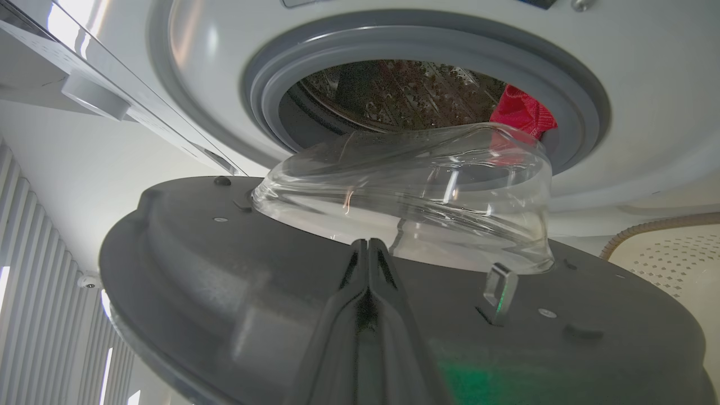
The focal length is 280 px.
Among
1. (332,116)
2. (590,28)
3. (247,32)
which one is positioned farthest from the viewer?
(332,116)

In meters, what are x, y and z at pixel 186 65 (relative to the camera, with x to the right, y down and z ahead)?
(-0.120, -0.112, 0.187)

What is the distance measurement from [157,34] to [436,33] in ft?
0.522

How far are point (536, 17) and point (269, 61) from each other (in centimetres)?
14.5

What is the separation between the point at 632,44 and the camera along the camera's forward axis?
0.116 metres

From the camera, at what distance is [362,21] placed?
0.129 metres

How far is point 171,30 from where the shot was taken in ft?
0.506

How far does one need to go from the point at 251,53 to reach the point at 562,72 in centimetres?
17.7

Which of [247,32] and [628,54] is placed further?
[247,32]

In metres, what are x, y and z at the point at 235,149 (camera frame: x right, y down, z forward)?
(-0.154, -0.095, 0.342)

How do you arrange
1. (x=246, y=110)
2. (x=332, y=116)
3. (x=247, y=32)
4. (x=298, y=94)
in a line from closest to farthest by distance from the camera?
1. (x=247, y=32)
2. (x=246, y=110)
3. (x=298, y=94)
4. (x=332, y=116)

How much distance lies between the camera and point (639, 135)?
0.185m

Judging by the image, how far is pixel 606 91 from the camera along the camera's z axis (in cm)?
14.8

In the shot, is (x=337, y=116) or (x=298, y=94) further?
(x=337, y=116)

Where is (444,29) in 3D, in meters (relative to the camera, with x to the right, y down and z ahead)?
(0.040, -0.091, 0.125)

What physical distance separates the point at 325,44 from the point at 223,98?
12.8 centimetres

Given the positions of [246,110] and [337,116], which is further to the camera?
[337,116]

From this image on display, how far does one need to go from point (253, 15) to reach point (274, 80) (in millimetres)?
51

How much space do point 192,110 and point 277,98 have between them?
10.1cm

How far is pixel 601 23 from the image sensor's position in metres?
0.109

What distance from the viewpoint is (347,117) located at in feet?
1.326

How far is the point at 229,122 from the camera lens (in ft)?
0.916

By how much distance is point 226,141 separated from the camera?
322 mm
